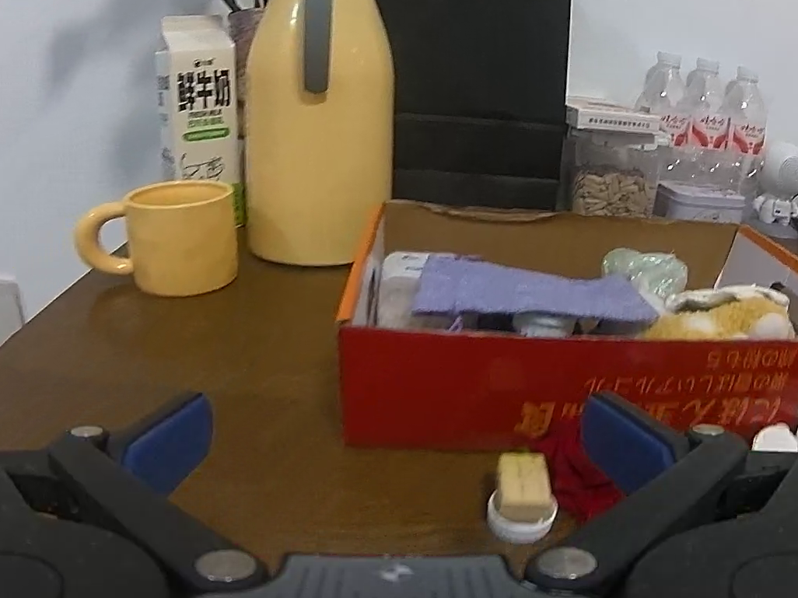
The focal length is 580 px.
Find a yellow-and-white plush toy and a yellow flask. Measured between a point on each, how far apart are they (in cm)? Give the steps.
Yellow-and-white plush toy: at (725, 317), depth ≈ 28.7 cm
Yellow flask: at (320, 107), depth ≈ 47.2 cm
Gap across the image ≈ 29.3 cm
Depth gap = 47.2 − 28.7 = 18.5 cm
Distance = √(gap across the image² + depth gap²) = √(29.3² + 18.5²) = 34.7 cm
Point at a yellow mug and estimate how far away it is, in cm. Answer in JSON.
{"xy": [176, 239], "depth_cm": 43.3}
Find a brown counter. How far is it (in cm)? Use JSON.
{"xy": [215, 348], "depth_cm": 37.4}
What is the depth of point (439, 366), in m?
0.261
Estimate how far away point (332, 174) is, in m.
0.494
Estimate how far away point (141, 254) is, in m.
0.438
